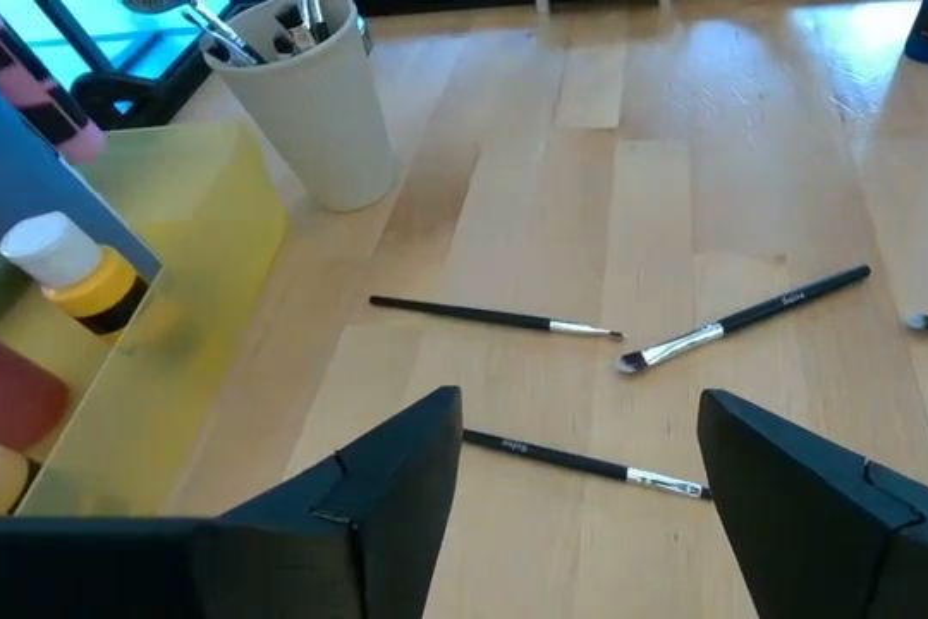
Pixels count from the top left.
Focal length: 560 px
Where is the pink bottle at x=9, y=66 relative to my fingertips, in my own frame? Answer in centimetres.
left: 24.8 centimetres; up: 7.6 centimetres; forward: 17.9 centimetres
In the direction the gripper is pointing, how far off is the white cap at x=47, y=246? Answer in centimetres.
12.4 centimetres
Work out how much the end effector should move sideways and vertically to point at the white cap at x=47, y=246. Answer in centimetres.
left: 20.7 centimetres; up: 0.5 centimetres
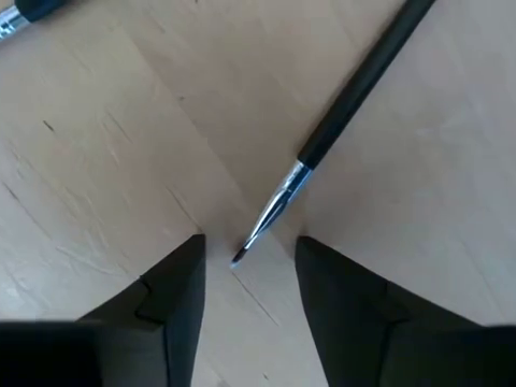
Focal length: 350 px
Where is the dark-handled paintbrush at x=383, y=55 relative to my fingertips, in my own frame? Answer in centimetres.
right: 2.9 centimetres; up: 5.7 centimetres; back: 0.4 centimetres
